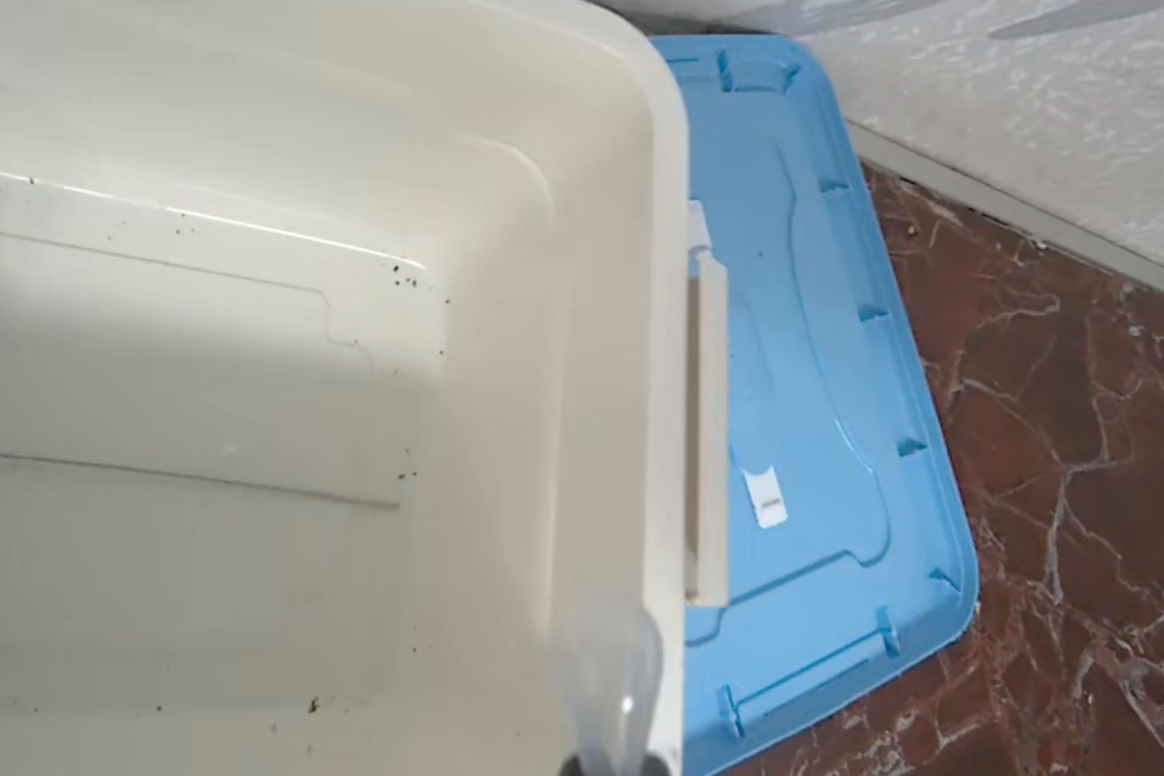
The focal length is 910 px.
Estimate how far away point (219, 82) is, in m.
0.297
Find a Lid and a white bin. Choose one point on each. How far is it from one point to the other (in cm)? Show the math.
Lid: pixel (851, 535), depth: about 49.0 cm
White bin: pixel (126, 713), depth: about 32.1 cm
Offset across the image: about 30.2 cm
Depth offset = 49.0 - 32.1 = 16.9 cm
Total distance = sqrt(offset across the image^2 + depth offset^2) = sqrt(30.2^2 + 16.9^2) = 34.6 cm
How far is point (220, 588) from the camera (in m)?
0.344
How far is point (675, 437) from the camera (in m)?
0.255
